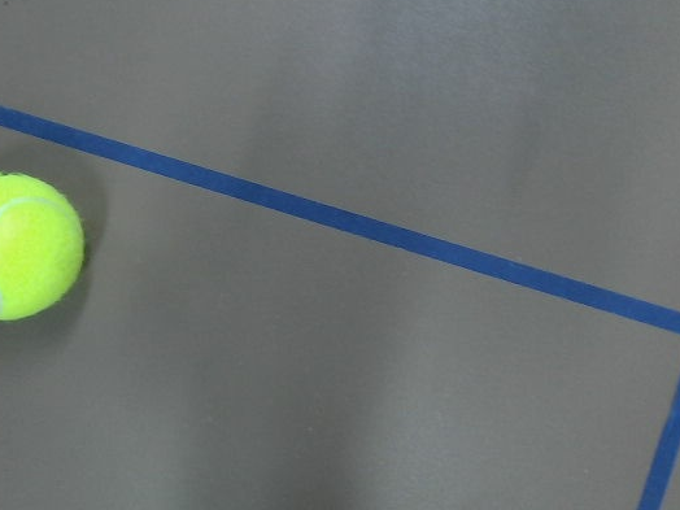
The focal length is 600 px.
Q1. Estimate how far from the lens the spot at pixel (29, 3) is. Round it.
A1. approx. 0.30 meters

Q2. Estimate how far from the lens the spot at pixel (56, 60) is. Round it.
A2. approx. 0.30 meters

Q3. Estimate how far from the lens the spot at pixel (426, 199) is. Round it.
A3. approx. 0.30 meters

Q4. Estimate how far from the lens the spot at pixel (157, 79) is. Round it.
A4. approx. 0.30 meters

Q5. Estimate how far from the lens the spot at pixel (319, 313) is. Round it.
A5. approx. 0.31 meters

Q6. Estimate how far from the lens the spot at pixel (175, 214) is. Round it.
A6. approx. 0.31 meters

